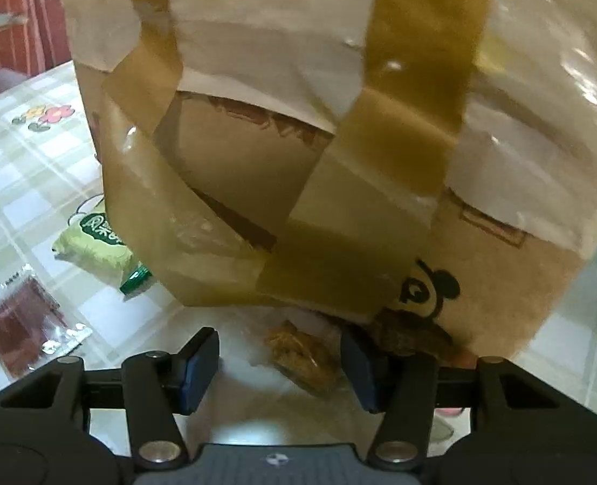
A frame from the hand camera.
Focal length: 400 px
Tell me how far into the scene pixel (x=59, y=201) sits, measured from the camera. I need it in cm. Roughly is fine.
24 centimeters.

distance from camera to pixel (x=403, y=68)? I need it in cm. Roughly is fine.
9 centimeters.

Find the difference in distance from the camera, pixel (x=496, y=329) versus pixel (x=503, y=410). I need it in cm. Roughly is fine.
5 centimeters.

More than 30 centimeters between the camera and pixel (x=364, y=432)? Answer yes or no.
No.

